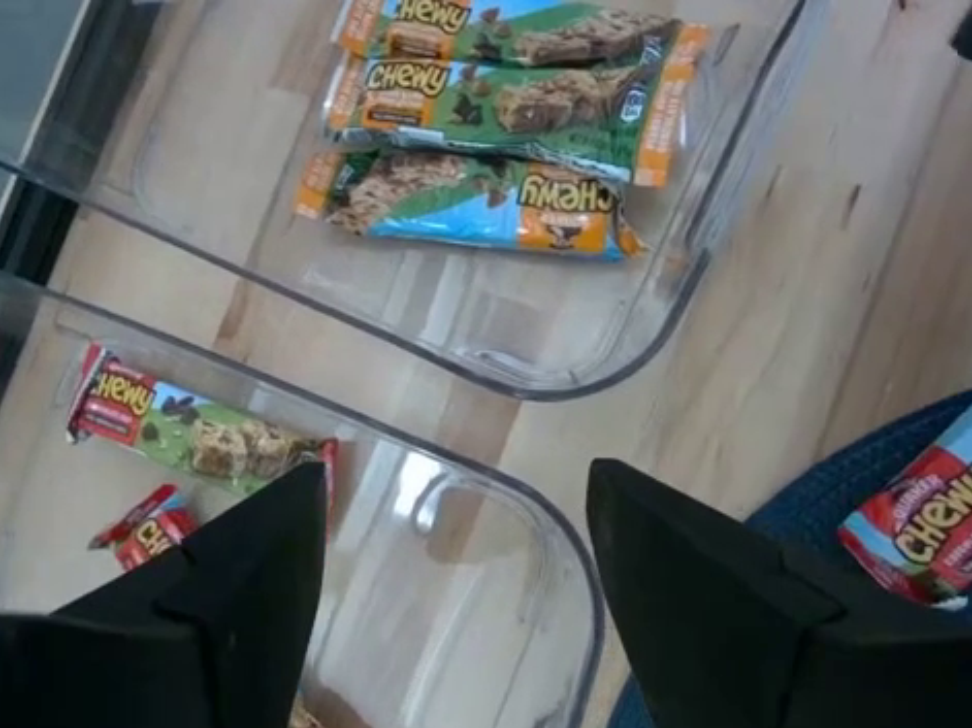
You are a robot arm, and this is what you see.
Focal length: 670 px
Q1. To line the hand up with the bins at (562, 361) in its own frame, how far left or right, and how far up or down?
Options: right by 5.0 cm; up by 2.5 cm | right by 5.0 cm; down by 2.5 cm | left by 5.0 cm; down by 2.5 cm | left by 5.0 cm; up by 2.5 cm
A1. right by 5.0 cm; down by 2.5 cm

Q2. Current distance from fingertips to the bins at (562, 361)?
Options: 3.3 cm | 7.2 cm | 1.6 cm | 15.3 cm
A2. 15.3 cm

